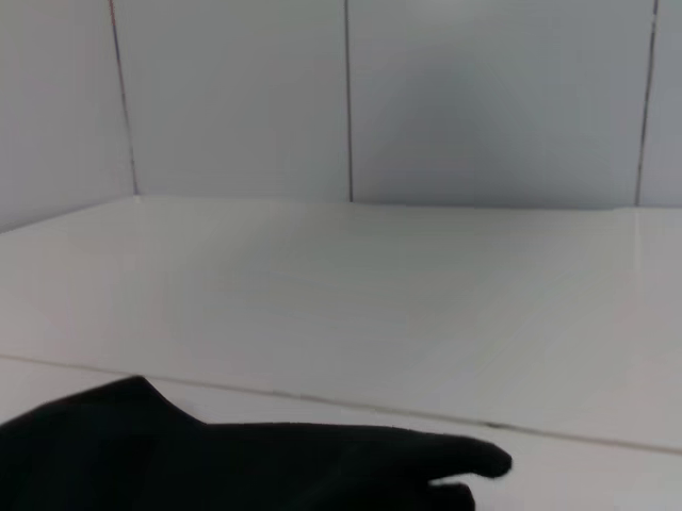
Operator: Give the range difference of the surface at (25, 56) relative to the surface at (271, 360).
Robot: 0.470 meters.
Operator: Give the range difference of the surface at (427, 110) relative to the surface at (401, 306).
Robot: 0.360 meters.
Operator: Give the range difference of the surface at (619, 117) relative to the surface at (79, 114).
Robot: -0.191 meters.
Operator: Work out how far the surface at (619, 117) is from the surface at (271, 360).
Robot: 0.607 meters.
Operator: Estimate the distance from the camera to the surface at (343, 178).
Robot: 0.994 meters.
